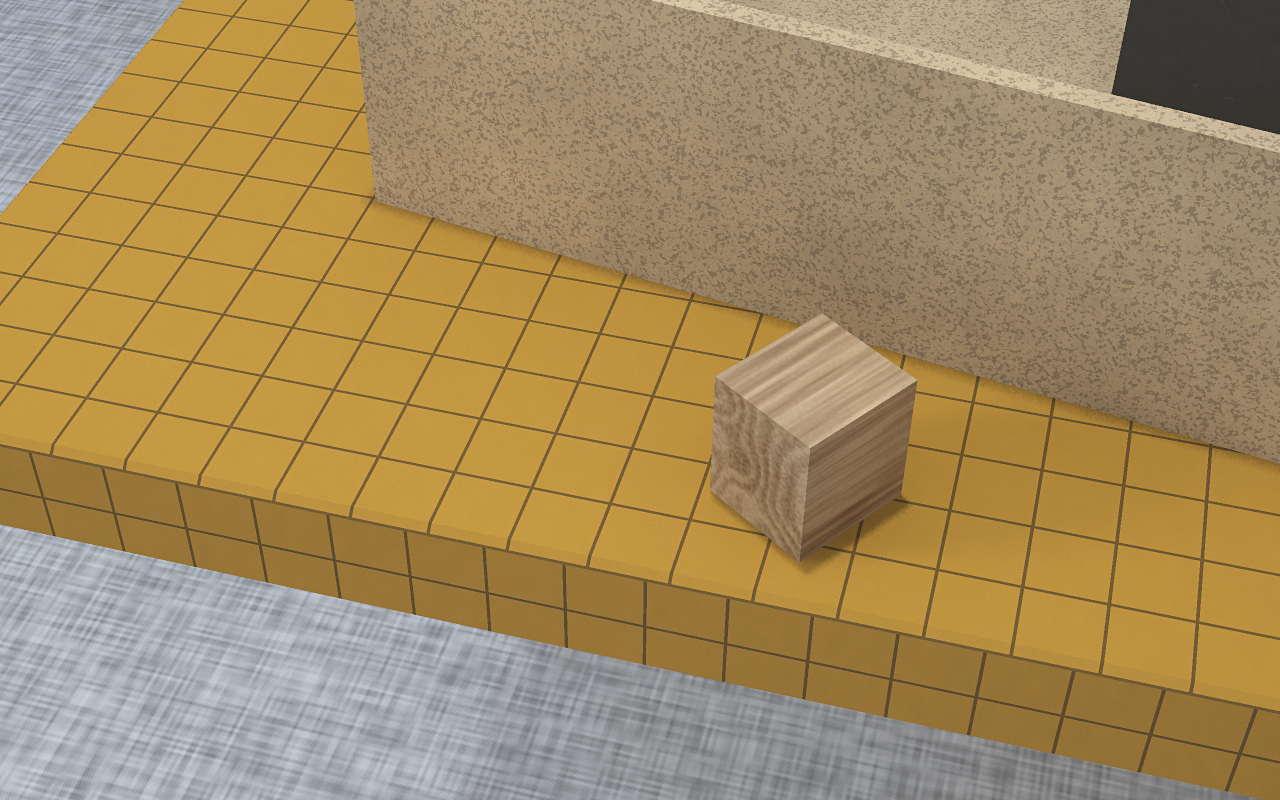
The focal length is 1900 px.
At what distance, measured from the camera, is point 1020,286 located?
1.322ft

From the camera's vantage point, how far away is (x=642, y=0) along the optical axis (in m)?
0.397

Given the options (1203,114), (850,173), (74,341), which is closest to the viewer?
(850,173)

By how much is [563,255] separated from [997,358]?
106 millimetres

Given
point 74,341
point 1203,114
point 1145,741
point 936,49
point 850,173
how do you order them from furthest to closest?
point 936,49, point 1203,114, point 74,341, point 850,173, point 1145,741

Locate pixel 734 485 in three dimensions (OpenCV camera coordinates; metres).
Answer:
(0.019, 0.017, 0.388)

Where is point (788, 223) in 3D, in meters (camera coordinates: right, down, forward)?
(0.033, -0.039, 0.419)

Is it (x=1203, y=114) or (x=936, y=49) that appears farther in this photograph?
(x=936, y=49)

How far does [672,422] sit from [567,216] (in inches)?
2.48

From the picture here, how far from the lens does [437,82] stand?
0.436m

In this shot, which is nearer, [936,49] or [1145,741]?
[1145,741]

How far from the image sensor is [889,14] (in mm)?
528

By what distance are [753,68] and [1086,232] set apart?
0.076 meters

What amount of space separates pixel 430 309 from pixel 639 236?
0.051 meters

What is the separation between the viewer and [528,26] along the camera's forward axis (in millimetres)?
414

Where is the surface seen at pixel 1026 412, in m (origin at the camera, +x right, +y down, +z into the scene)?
(0.084, 0.003, 0.415)

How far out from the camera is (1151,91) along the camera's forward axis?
47.7 centimetres

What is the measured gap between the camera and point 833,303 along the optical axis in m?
0.428

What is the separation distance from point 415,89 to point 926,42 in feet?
0.504

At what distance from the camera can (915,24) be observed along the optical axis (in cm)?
52.5

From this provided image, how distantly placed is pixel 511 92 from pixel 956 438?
4.94 inches

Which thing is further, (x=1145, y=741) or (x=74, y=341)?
(x=74, y=341)

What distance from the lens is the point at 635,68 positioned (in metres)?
0.409
